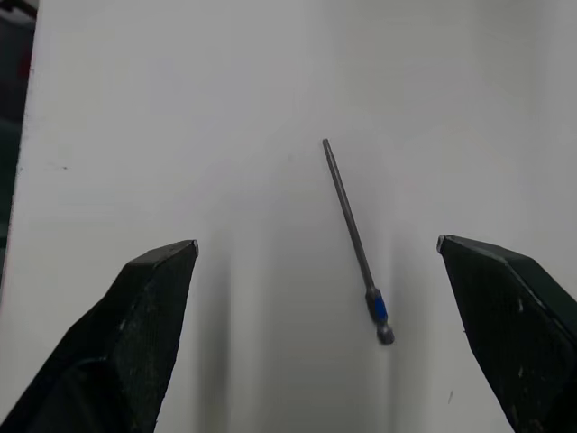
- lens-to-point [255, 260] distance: 16.4 centimetres
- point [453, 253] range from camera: 9.4 centimetres
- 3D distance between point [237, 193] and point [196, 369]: 8.1 centimetres
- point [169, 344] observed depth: 8.0 centimetres
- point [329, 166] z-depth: 17.1 centimetres
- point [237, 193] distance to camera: 16.6 centimetres
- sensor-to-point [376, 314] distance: 16.4 centimetres
